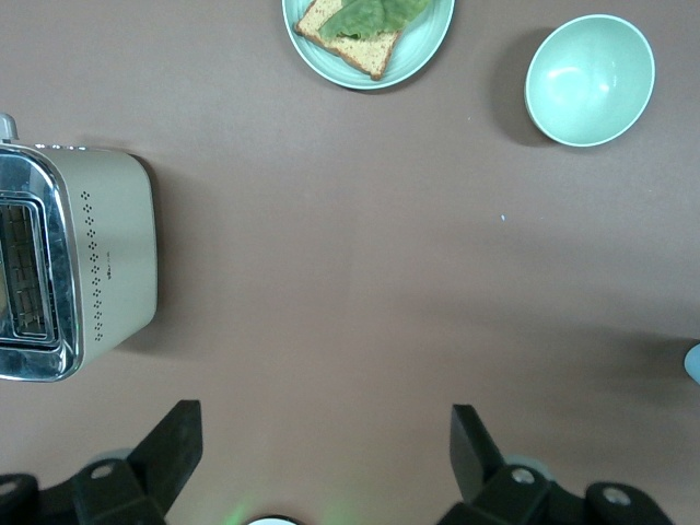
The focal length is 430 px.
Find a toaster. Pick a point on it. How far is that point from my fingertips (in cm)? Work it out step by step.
Where the fingertips would meet: at (326, 427), depth ≈ 16.4 cm
Toaster: at (77, 202), depth ≈ 43.0 cm
Forward = object depth - fingertip depth = 43.0 - 16.4 = 26.6 cm
Right of the fingertips ≈ -27.3 cm
Down from the fingertips ≈ -12.8 cm
Total distance = √(forward² + right² + down²) = √(26.6² + (-27.3)² + (-12.8)²) = 40.2 cm
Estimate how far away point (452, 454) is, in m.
0.148
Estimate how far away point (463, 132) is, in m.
0.531
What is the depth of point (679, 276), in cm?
55.1
